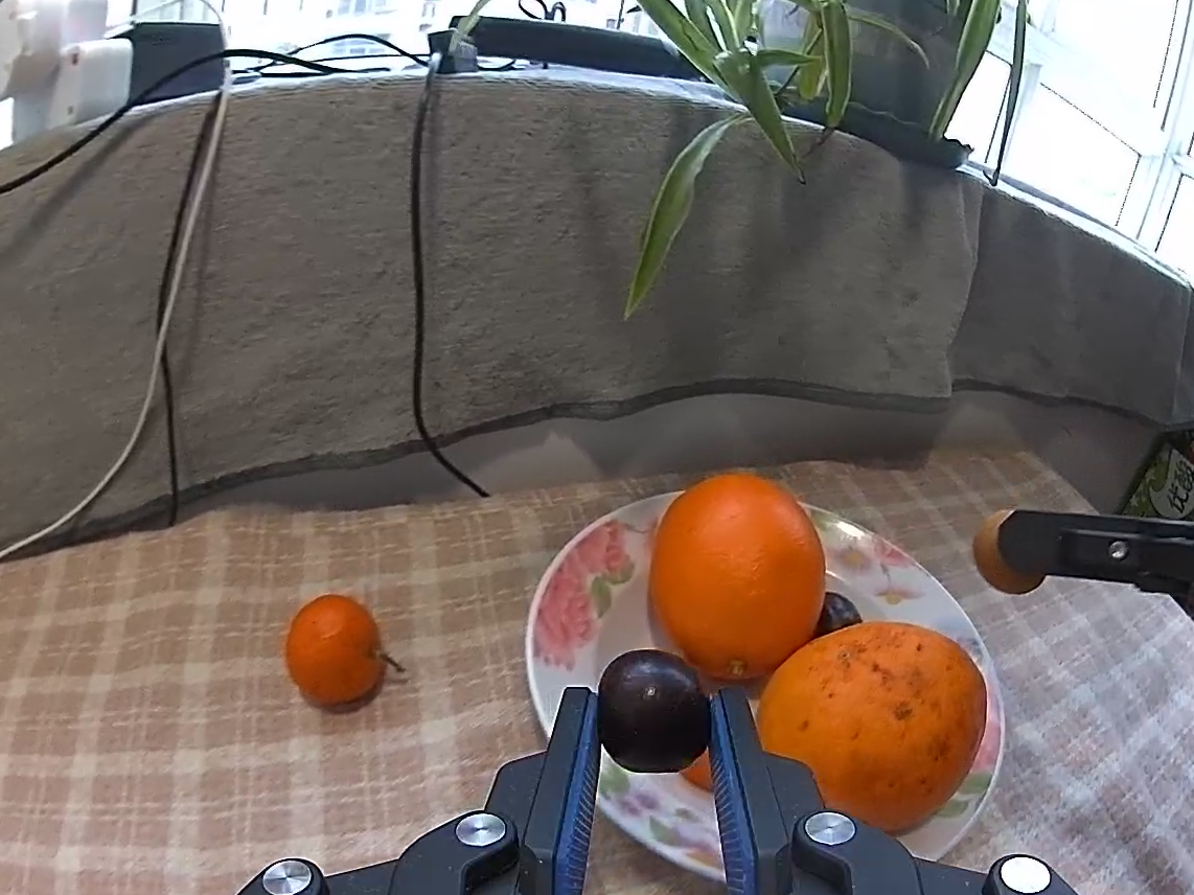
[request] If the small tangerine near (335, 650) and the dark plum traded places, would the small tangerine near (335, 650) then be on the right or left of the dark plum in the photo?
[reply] right
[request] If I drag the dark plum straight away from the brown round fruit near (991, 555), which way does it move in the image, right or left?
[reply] left
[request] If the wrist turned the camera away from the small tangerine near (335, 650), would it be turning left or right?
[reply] right
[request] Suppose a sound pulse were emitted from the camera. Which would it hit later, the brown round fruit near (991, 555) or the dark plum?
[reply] the brown round fruit
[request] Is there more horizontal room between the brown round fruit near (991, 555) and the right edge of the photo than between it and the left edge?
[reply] no
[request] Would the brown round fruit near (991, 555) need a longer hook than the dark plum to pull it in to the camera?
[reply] yes
